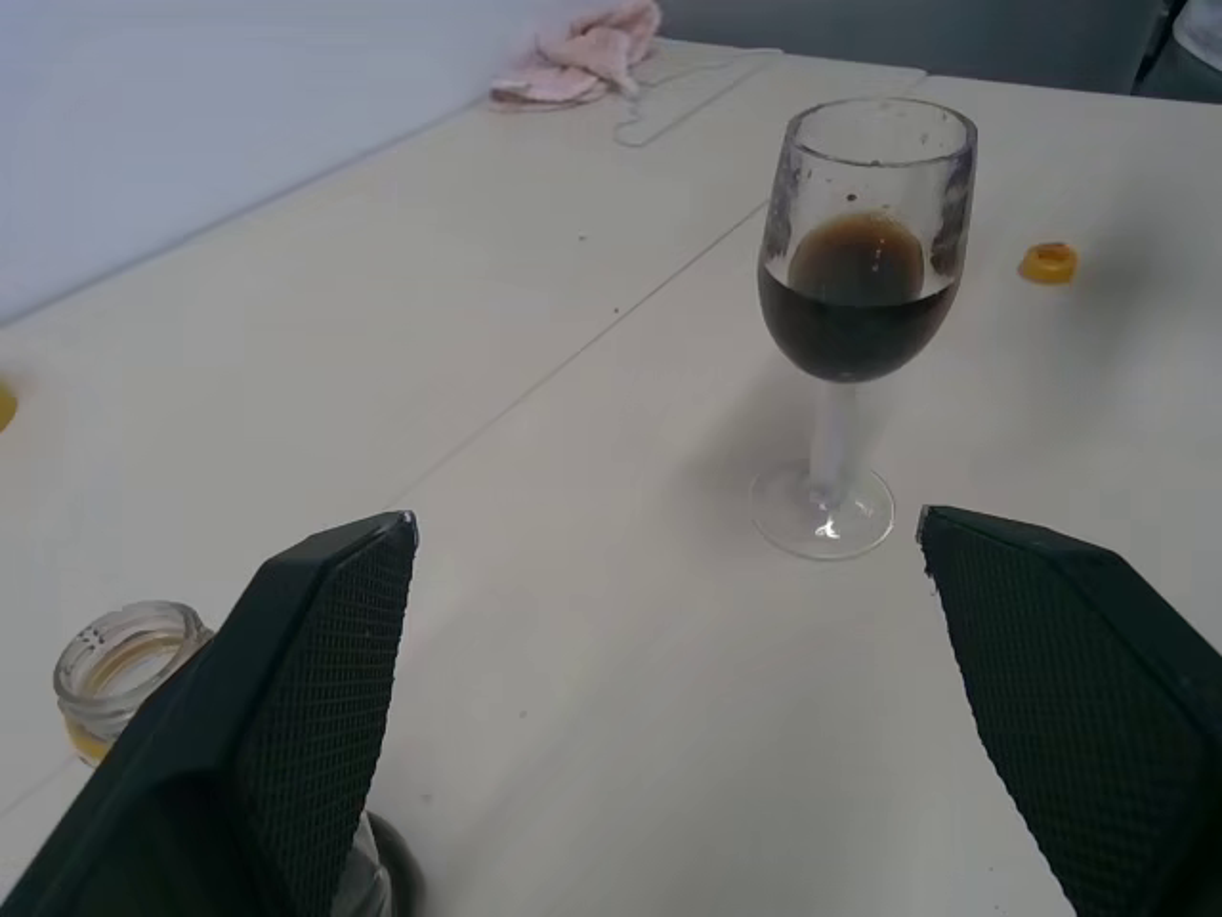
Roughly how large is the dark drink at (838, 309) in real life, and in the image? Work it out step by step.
True span ≈ 5.7 cm
Opposite edges: (781, 347), (922, 256)
Apparent span = √((922 - 781)² + (347 - 256)²) = 168 px
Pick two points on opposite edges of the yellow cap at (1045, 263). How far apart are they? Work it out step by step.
True span ≈ 3.2 cm
Opposite edges: (1020, 263), (1075, 263)
Apparent span = 1075 - 1020 = 55 px
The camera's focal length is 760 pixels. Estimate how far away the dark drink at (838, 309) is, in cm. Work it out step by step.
Depth = focal length × true span / apparent span = 760 × 5.7 / 168 = 25.8 cm
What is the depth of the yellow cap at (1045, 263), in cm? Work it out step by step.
Depth = focal length × true span / apparent span = 760 × 3.2 / 55 = 44.2 cm
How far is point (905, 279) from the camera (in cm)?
24.5
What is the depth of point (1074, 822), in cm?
7.2
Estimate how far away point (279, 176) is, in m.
0.725
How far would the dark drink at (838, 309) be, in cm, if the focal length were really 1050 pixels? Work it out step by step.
Depth = focal length × true span / apparent span = 1050 × 5.7 / 168 = 35.6 cm
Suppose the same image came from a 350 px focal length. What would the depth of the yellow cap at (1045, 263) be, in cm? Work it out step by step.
Depth = focal length × true span / apparent span = 350 × 3.2 / 55 = 20.4 cm
